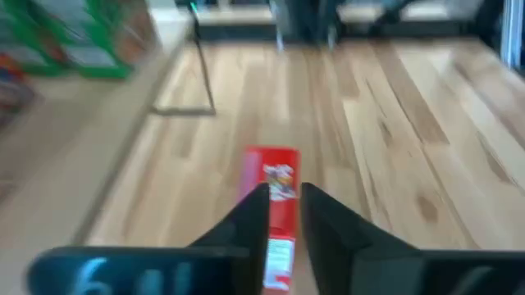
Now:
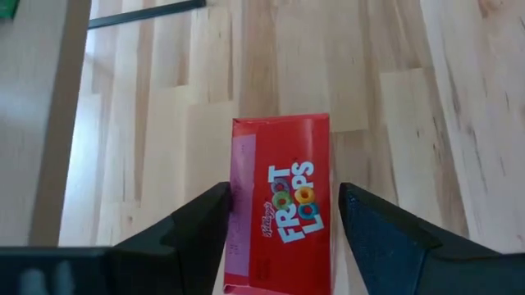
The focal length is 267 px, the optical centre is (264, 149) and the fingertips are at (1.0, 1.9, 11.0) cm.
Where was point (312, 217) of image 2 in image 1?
[288, 190]
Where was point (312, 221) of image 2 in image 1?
[287, 192]
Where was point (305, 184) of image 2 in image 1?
[285, 175]
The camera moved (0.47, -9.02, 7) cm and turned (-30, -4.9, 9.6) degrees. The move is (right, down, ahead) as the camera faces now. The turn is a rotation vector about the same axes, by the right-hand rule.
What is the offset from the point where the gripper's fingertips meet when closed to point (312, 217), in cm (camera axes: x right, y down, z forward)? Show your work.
Match in image 1: (288, 190)
Lens distortion: small
Without the rotation = (288, 190) rotated by (30, 4.9, -9.6) degrees = (309, 38)
Disparity in y = 38 - 217 = -179 px
Pixels from centre = 38 - 149 = -111 px
Depth = (focal length × move down - pixels from centre × move ahead) / disparity = (267 × (-9.02) - (-111) × 7) / (-179) = (-2408.34 - (-777)) / (-179) = -1631.34 / (-179) = 9.1 cm
Right of the camera = (x - centre x) × depth / focal length = (312 - 264) × 9.1 / 267 = 1.6 cm
Down from the camera = (y - centre y) × depth / focal length = (217 - 149) × 9.1 / 267 = 2.3 cm
Offset = (right, down, depth) - fingertips = (1.6, 2.3, 9.1) - (1.0, 1.9, 11.0) = (0.6, 0.4, -1.9) cm
Between the fingers? yes
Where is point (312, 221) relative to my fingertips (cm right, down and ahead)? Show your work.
Match in image 1: (287, 192)
Lens distortion: small
Without the rotation = (287, 192) rotated by (30, 4.9, -9.6) degrees = (308, 40)
Disparity in y = 40 - 221 = -181 px
Pixels from centre = 40 - 149 = -109 px
Depth = (focal length × move down - pixels from centre × move ahead) / disparity = (267 × (-9.02) - (-109) × 7) / (-181) = (-2408.34 - (-763)) / (-181) = -1645.34 / (-181) = 9.1 cm
Right of the camera = (x - centre x) × depth / focal length = (312 - 264) × 9.1 / 267 = 1.6 cm
Down from the camera = (y - centre y) × depth / focal length = (221 - 149) × 9.1 / 267 = 2.5 cm
Offset = (right, down, depth) - fingertips = (1.6, 2.5, 9.1) - (1.0, 1.9, 11.0) = (0.6, 0.6, -1.9) cm
Between the fingers? yes
